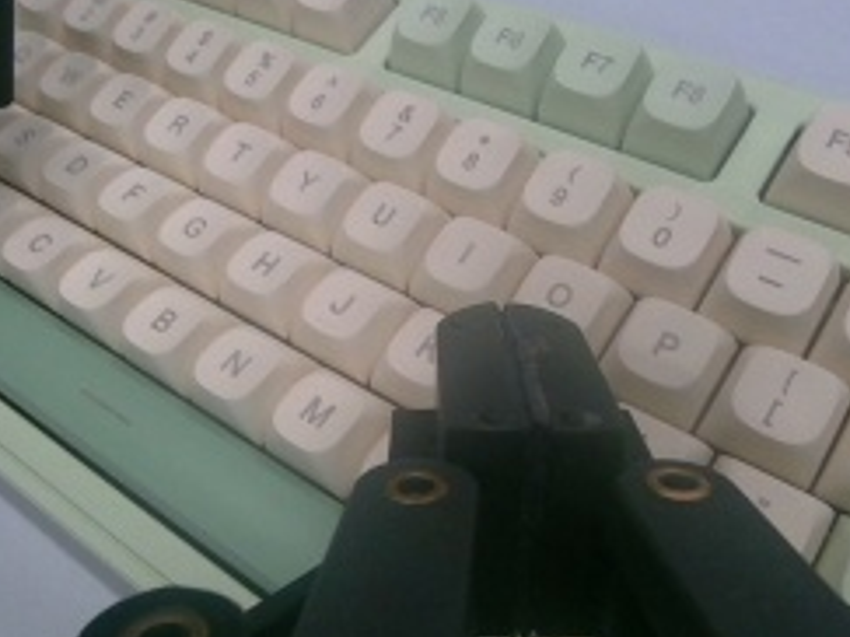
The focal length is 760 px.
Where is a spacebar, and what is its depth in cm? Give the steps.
Pixel: (229, 498)
Endpoints: (93, 463), (149, 378)
Size in pixels = √((149 - 93)² + (463 - 378)²) = 102 px
Real size ≈ 1.7 cm
Depth = focal length · real size / size in pixels = 760 · 1.7 / 102 = 12.7 cm
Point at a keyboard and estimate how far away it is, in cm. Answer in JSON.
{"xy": [316, 152], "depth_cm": 15.7}
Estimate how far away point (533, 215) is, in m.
0.134
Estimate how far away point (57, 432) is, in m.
0.136
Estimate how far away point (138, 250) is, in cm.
15.5
